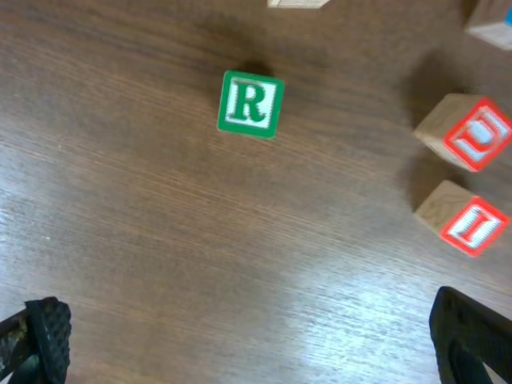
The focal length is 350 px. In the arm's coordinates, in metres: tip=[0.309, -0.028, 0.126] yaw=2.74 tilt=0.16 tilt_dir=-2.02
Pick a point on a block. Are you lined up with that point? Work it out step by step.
Block: at (467, 129)
Spot straight below the gripper: (236, 184)
Gap right in the picture ~ 0.120 m
Gap up in the picture ~ 0.040 m
Picture right, in the arm's axes = (cos(yaw), sin(yaw)) = (cos(2.74), sin(2.74)) = (-0.920, 0.391)
Picture up, in the arm's axes = (-sin(yaw), cos(yaw)) = (-0.391, -0.920)
Move = gap right * picture right + gap up * picture up = 0.120 * (-0.920, 0.391) + 0.040 * (-0.391, -0.920) = (-0.126, 0.010) m
Goal = tip + move = (0.309, -0.028) + (-0.126, 0.010) = (0.183, -0.018) m
Length of the move = sqrt((-0.126)**2 + 0.010**2) = 0.126 m
Lined up (within 0.02 m)? 0.126 >= 0.02, so no
